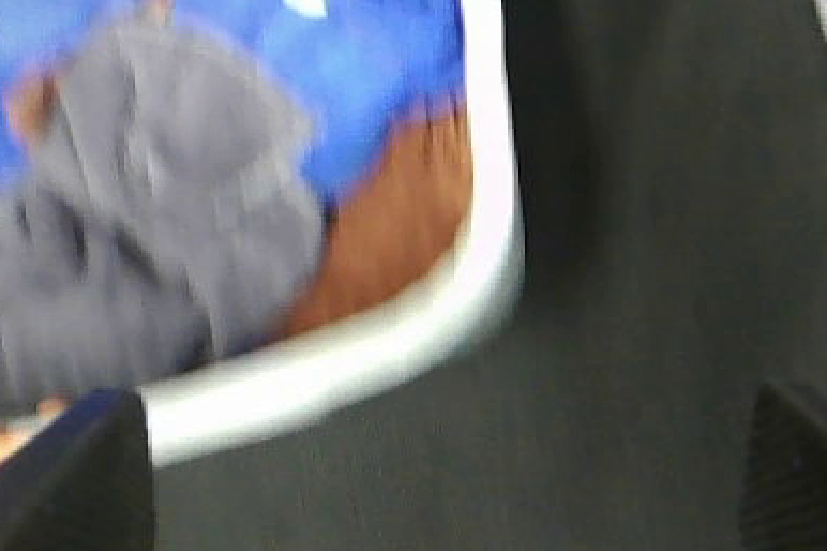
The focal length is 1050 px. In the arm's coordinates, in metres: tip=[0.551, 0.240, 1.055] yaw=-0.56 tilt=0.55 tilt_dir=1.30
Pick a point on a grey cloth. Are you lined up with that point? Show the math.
Grey cloth: at (131, 200)
Where the gripper would land: (562, 391)
Error right in the image ≈ -0.165 m
Error up in the image ≈ 0.071 m
Image right, in the arm's axes = (cos(yaw), sin(yaw)) = (cos(-0.56), sin(-0.56)) = (0.847, -0.531)
Image up, in the arm's axes = (-sin(yaw), cos(yaw)) = (0.531, 0.847)
Move = error right × image right + error up × image up = -0.165 × (0.847, -0.531) + 0.071 × (0.531, 0.847) = (-0.102, 0.148) m
New position = tip + move = (0.551, 0.240) + (-0.102, 0.148) = (0.449, 0.388) m
Distance to move = √((-0.102)² + 0.148²) = 0.180 m
Lined up (within 0.02 m)? 0.180 ≥ 0.02, so no
